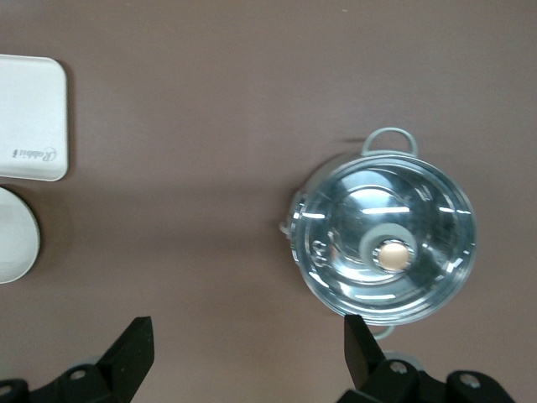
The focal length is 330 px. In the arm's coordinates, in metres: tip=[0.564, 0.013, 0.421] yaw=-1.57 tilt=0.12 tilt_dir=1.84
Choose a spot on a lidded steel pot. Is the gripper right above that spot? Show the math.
Lidded steel pot: pixel (386, 253)
Going straight down, the gripper lands at: (289, 201)
Gap right in the image ≈ 0.127 m
Gap up in the image ≈ -0.038 m
Image right, in the arm's axes = (cos(yaw), sin(yaw)) = (cos(-1.57), sin(-1.57)) = (0.001, -1.000)
Image up, in the arm's axes = (-sin(yaw), cos(yaw)) = (1.000, 0.001)
Move = gap right · image right + gap up · image up = 0.127 · (0.001, -1.000) + (-0.038) · (1.000, 0.001) = (-0.038, -0.127) m
New position = tip + move = (0.564, 0.013) + (-0.038, -0.127) = (0.526, -0.114) m
Length of the move = √((-0.038)² + (-0.127)²) = 0.133 m
Lined up (within 0.02 m)? 0.133 ≥ 0.02, so no
